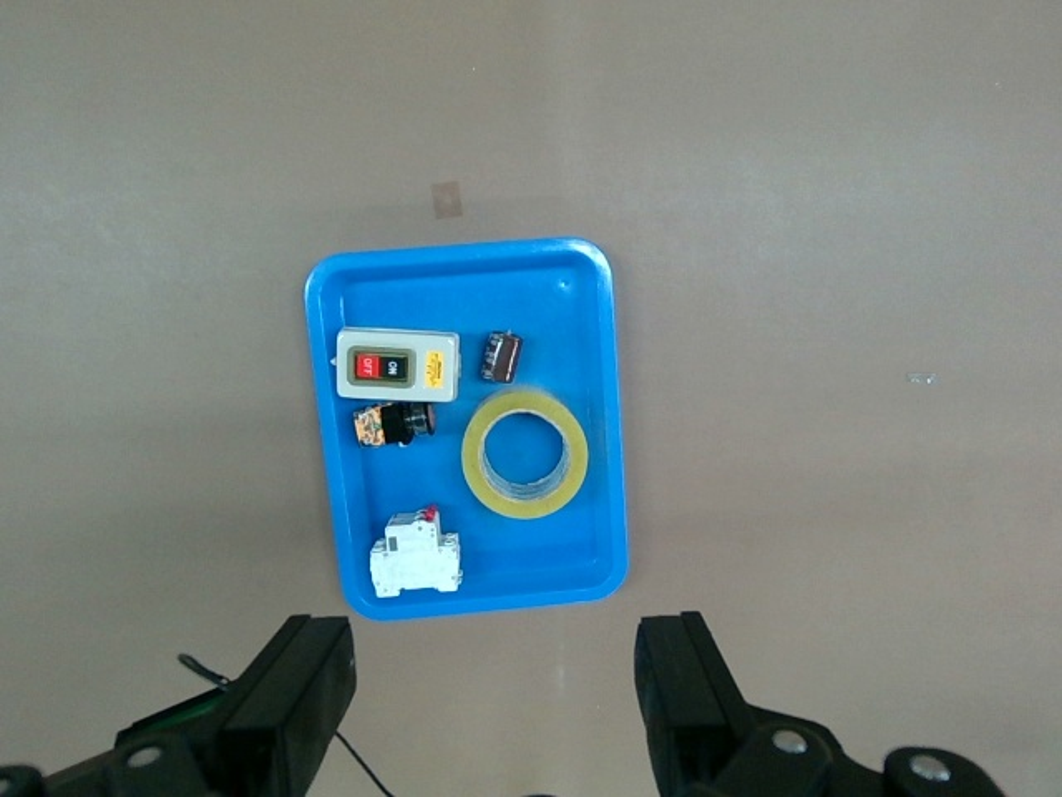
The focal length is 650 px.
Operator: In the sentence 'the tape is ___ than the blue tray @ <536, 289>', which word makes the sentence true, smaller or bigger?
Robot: smaller
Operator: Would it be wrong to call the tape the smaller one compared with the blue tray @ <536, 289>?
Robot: no
